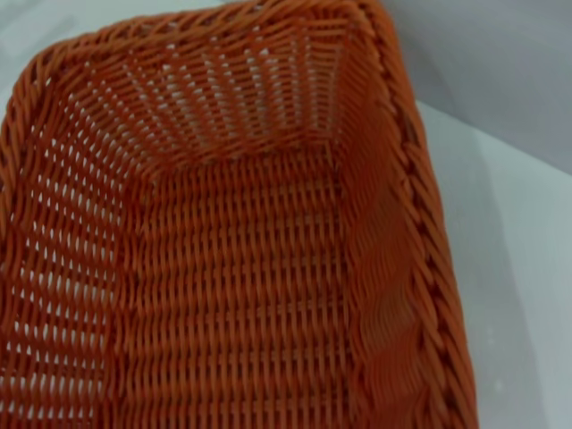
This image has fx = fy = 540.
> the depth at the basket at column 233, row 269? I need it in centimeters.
Looks like 32.9 cm.
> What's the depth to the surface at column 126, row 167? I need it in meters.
I'd estimate 0.360 m.
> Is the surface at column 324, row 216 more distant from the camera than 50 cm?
no
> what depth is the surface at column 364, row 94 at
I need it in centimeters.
The camera is 27.5 cm from the surface at column 364, row 94.
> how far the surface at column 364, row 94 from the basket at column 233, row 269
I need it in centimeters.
Looks like 13.0 cm.
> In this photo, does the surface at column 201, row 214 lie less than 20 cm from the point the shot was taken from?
no
